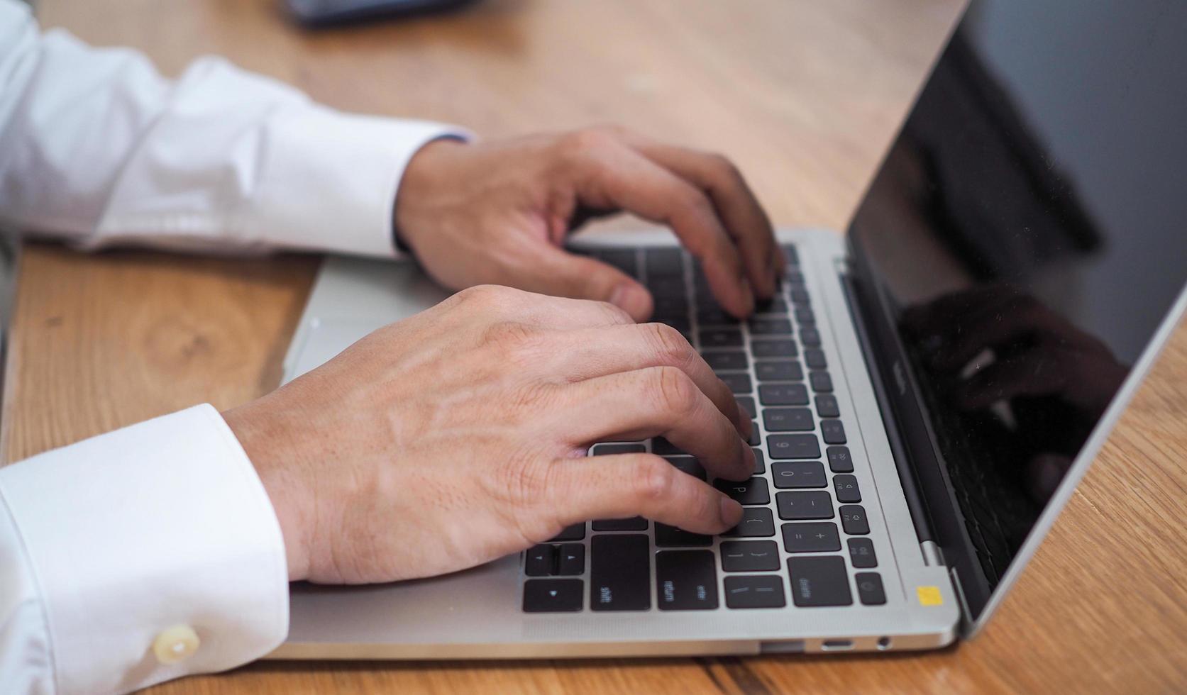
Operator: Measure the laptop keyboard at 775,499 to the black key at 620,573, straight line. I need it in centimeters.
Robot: Approximately 5.7cm.
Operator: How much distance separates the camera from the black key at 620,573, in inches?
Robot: About 14.7in from the camera.
